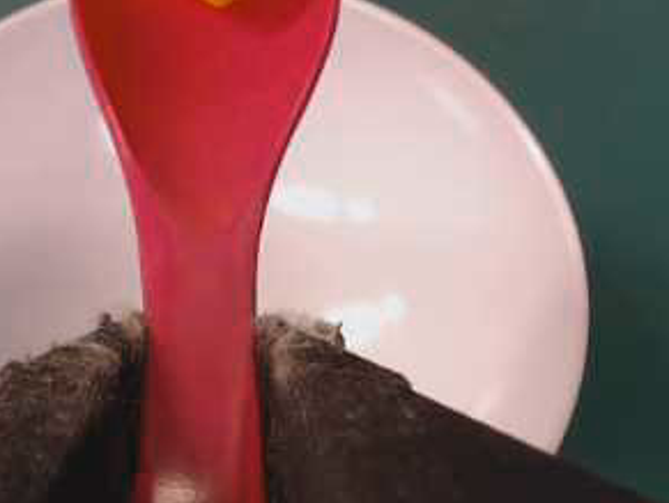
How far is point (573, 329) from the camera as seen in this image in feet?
1.01

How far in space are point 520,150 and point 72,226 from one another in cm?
10.9

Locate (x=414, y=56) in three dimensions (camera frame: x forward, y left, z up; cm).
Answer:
(34.3, -1.8, 4.4)

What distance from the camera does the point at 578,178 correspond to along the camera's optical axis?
1.336ft

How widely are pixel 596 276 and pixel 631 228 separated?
0.02 m

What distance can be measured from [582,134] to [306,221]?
0.09m

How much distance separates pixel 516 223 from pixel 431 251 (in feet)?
0.10

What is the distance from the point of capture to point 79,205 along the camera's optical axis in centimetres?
36.0

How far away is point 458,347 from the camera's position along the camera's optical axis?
0.34 m

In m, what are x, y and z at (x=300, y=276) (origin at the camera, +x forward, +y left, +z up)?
(0.372, 0.009, -0.006)

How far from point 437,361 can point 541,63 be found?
0.383ft

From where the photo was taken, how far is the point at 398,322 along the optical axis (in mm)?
359

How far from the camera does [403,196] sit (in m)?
0.36

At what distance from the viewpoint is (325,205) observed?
14.71 inches

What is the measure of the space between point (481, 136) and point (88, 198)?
0.315ft

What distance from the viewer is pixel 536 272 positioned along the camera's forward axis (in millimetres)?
324

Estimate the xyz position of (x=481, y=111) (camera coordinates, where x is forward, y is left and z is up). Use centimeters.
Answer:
(33.6, -3.2, 3.1)

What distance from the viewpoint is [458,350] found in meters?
0.34
